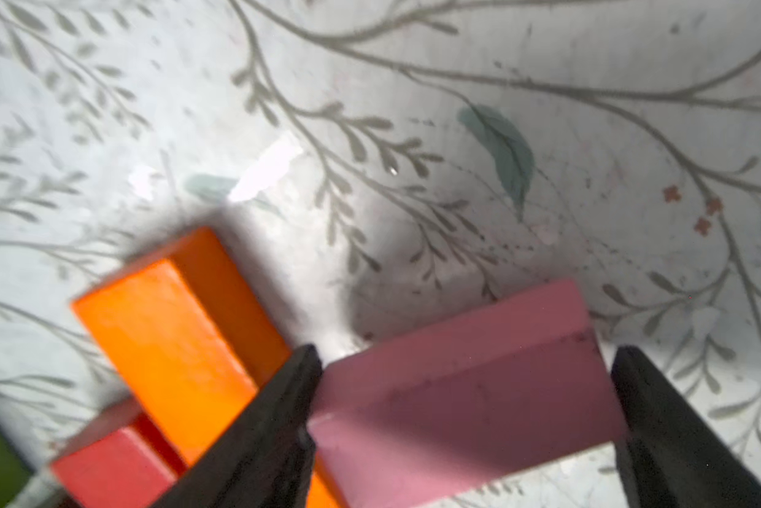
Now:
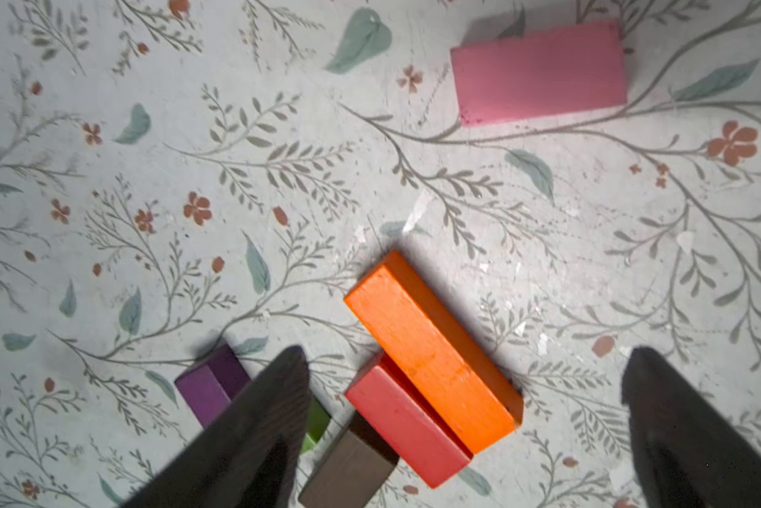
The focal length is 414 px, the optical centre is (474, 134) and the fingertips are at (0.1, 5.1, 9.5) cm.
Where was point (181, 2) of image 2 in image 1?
out of view
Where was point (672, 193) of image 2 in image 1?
[712, 246]
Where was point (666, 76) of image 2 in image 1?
out of view
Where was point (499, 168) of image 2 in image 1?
[444, 130]
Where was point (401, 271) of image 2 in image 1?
[207, 272]
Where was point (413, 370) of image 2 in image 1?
[193, 449]
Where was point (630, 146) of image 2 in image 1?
[678, 155]
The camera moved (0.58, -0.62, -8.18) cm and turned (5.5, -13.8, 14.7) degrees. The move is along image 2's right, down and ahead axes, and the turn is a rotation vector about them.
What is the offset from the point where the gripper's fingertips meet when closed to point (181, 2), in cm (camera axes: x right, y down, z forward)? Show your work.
Match in image 1: out of view, so can't triangulate
Depth by eye ≈ 18.9 cm
Right of the camera ≈ -13.3 cm
Down from the camera ≈ -5.6 cm
From the fingertips = (right, down, depth) - fingertips = (-13.3, -5.6, 18.9) - (0.1, 5.1, 9.5) = (-13.4, -10.7, 9.4) cm
If I closed now, would that point be between the fingertips? no
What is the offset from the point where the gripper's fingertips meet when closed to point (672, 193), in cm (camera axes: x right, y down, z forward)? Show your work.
Match in image 1: (712, 246)
Lens distortion: small
With the camera's turn undone = (712, 246) rotated by (-5.5, 13.8, -14.7) degrees = (912, 223)
Disparity in x = 912 - 672 = 240 px
Pixels from centre = 912 - 474 = 438 px
Depth = (focal length · move right - pixels from centre · move ahead) / disparity = (414 · 0.58 - 438 · (-8.18)) / 240 = (240.12 - (-3582.84)) / 240 = 3822.96 / 240 = 15.9 cm
Right of the camera ≈ 7.6 cm
Down from the camera ≈ 2.1 cm
From the fingertips = (right, down, depth) - fingertips = (7.6, 2.1, 15.9) - (0.1, 5.1, 9.5) = (7.5, -3.0, 6.4) cm
If I closed now, would that point be between the fingertips? no
